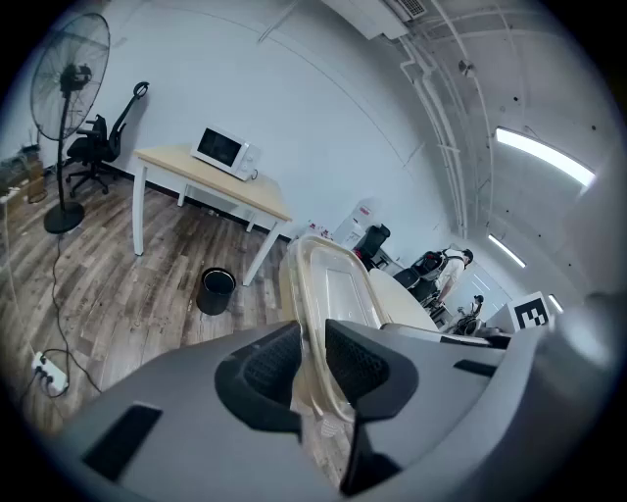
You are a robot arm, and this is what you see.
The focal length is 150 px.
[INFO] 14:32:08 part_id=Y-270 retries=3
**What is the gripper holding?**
It is holding a clear, shallow plastic container by its edge.

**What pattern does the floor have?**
Wood-grain planks

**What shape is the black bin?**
The black bin is roughly cylindrical.

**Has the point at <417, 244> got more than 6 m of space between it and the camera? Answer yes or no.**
No

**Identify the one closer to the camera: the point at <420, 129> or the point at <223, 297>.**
The point at <223, 297>

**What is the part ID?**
Y-270

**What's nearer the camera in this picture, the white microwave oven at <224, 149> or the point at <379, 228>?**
The white microwave oven at <224, 149>

